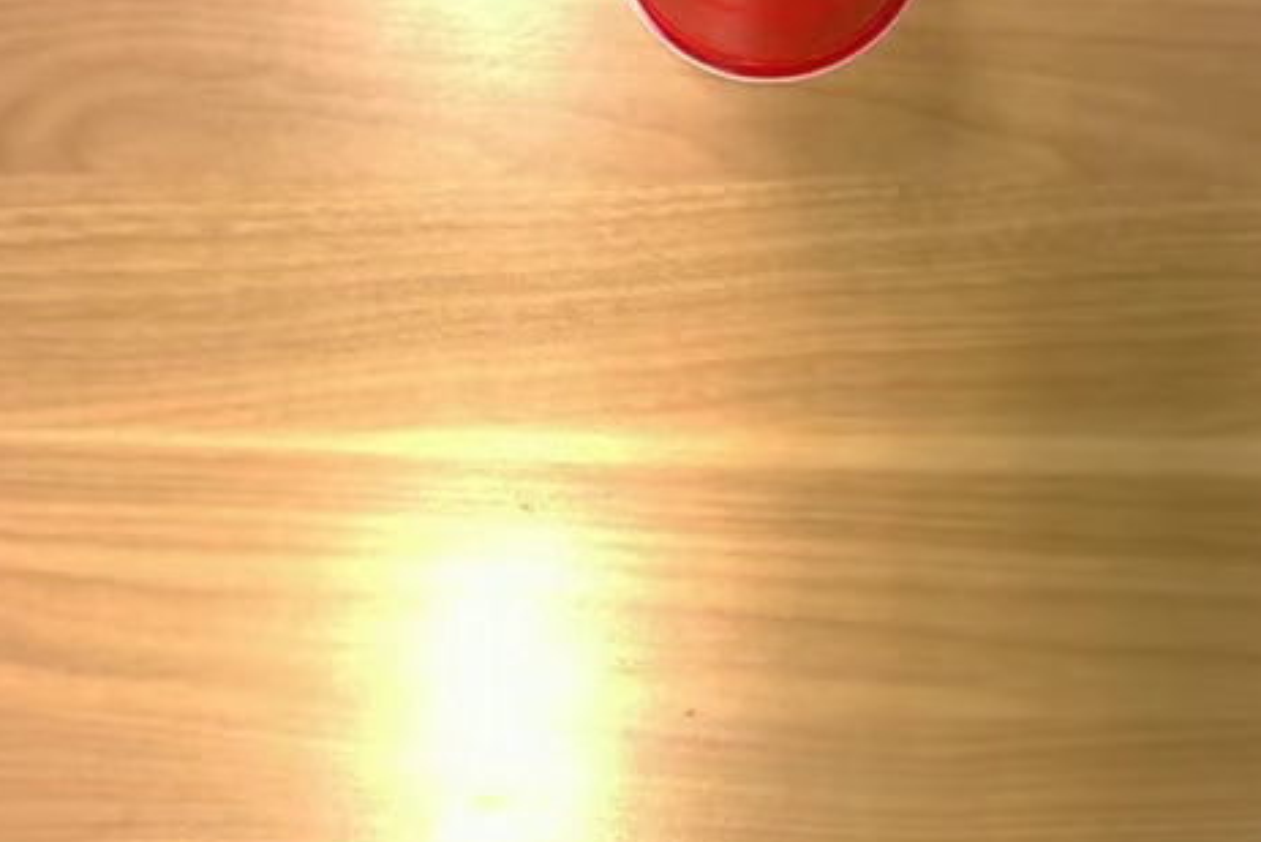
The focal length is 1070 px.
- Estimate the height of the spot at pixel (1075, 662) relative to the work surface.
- around 0 mm
